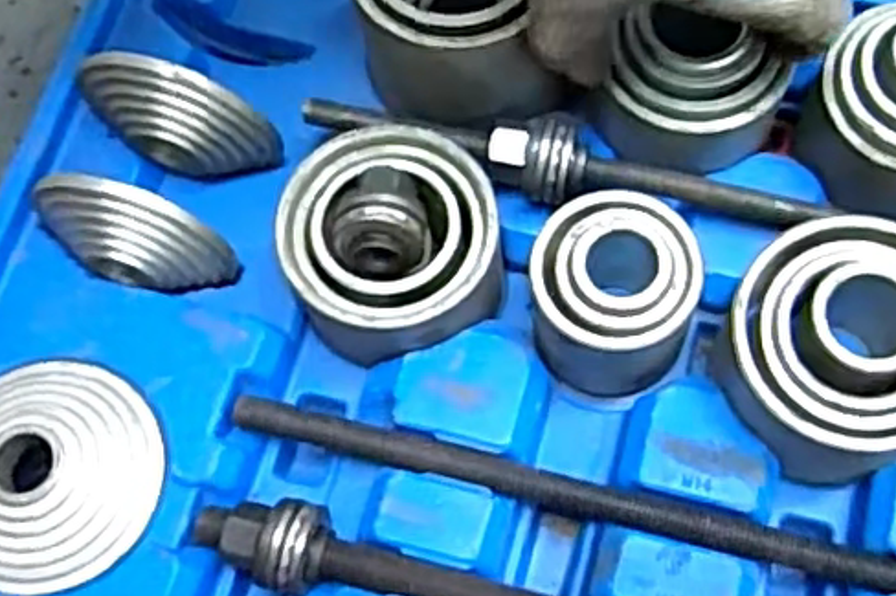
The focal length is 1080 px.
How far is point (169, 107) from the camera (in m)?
0.422
